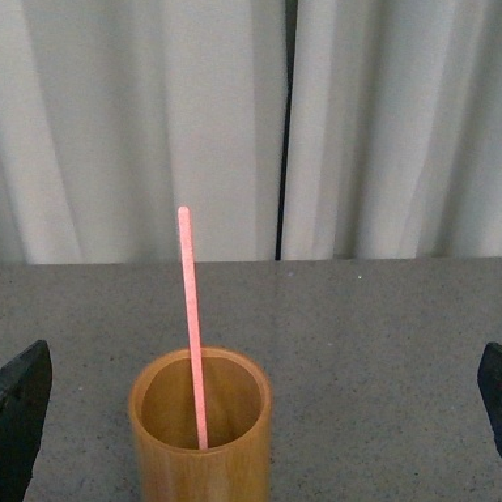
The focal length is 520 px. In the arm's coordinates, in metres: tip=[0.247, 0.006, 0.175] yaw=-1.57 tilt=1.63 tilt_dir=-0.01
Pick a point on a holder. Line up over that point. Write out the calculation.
Holder: at (200, 467)
Going straight down, the gripper lands: below the picture
Error right in the picture: about -0.018 m
Error up in the picture: about 0.102 m
Picture right, in the arm's axes = (cos(yaw), sin(yaw)) = (cos(-1.57), sin(-1.57)) = (0.001, -1.000)
Picture up, in the arm's axes = (-sin(yaw), cos(yaw)) = (1.000, 0.001)
Move = error right * picture right + error up * picture up = -0.018 * (0.001, -1.000) + 0.102 * (1.000, 0.001) = (0.102, 0.018) m
New position = tip + move = (0.247, 0.006) + (0.102, 0.018) = (0.349, 0.024) m
Length of the move = sqrt(0.102^2 + 0.018^2) = 0.104 m
Lined up already (within 0.02 m)? 0.104 >= 0.02, so no
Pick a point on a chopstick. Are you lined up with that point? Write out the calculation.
Chopstick: at (190, 310)
Going straight down, the gripper lands: below the picture
Error right in the picture: about -0.024 m
Error up in the picture: about 0.179 m
Picture right, in the arm's axes = (cos(yaw), sin(yaw)) = (cos(-1.57), sin(-1.57)) = (0.001, -1.000)
Picture up, in the arm's axes = (-sin(yaw), cos(yaw)) = (1.000, 0.001)
Move = error right * picture right + error up * picture up = -0.024 * (0.001, -1.000) + 0.179 * (1.000, 0.001) = (0.179, 0.024) m
New position = tip + move = (0.247, 0.006) + (0.179, 0.024) = (0.426, 0.030) m
Length of the move = sqrt(0.179^2 + 0.024^2) = 0.181 m
Lined up (within 0.02 m)? 0.181 >= 0.02, so no
